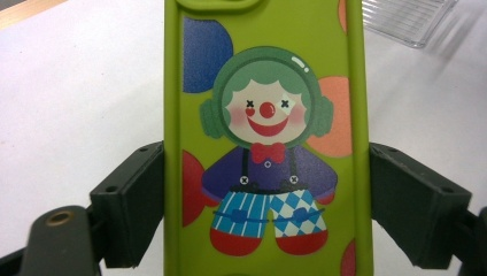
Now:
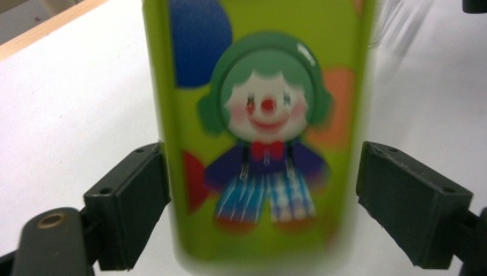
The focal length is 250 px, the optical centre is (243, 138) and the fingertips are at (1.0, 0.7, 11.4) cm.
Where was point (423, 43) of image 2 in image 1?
[470, 50]
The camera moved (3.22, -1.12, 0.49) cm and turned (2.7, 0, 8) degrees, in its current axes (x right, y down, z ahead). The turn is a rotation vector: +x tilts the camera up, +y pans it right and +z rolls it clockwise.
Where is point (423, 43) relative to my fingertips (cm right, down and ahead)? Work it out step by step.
In image 1: (470, 50)
Lens distortion: small
With the camera's turn undone = (470, 50) rotated by (-2.7, 0, -8) degrees = (453, 33)
Shift in x = 453 - 423 = 30 px
Pixels from centre = 453 - 243 = 210 px
Depth = (focal length · move right - pixels from centre · move ahead) / shift = (250 · 3.22 - 210 · 0.49) / 30 = (805 - 102.9) / 30 = 702.1 / 30 = 23.4 cm
Right of the camera ≈ 17.0 cm
Down from the camera ≈ -9.0 cm
Offset = (right, down, depth) - fingertips = (17.0, -9.0, 23.4) - (1.0, 0.7, 11.4) = (16.0, -9.7, 12.0) cm
Is that point where the fingertips would close? no
